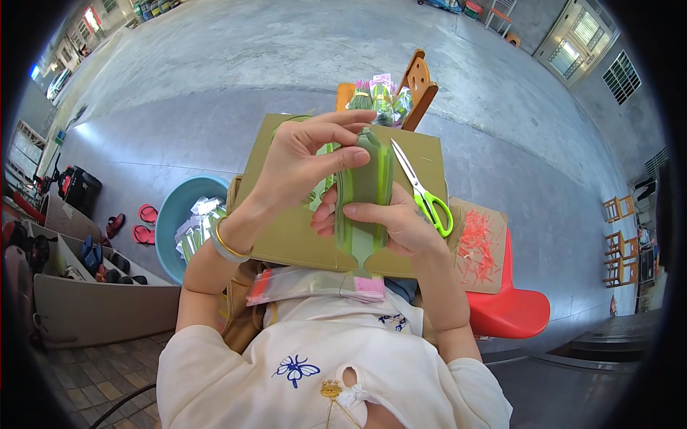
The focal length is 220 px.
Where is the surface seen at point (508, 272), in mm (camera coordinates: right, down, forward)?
(610, 204, 590)

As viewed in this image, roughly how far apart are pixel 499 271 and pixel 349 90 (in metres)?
0.91

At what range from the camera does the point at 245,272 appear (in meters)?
0.45

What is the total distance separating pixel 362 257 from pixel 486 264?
1.978 ft

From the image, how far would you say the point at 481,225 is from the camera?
2.044 ft

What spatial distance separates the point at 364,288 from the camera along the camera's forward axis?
35.5 cm

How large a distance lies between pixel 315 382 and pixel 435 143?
54.2 cm

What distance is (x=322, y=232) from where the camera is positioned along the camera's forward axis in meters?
0.24

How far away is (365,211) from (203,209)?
0.62 metres

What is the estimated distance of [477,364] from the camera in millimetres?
181

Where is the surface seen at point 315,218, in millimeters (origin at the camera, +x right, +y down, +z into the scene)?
(-23, 3, 218)

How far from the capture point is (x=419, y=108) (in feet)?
2.06

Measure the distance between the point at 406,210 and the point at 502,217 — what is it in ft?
2.21

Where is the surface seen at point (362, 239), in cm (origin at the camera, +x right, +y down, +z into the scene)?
(2.6, 2.5, 23.3)

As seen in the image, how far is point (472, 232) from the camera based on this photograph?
614mm

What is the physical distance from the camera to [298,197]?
0.18 m

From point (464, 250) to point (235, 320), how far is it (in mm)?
644

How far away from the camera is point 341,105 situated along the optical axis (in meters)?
0.79
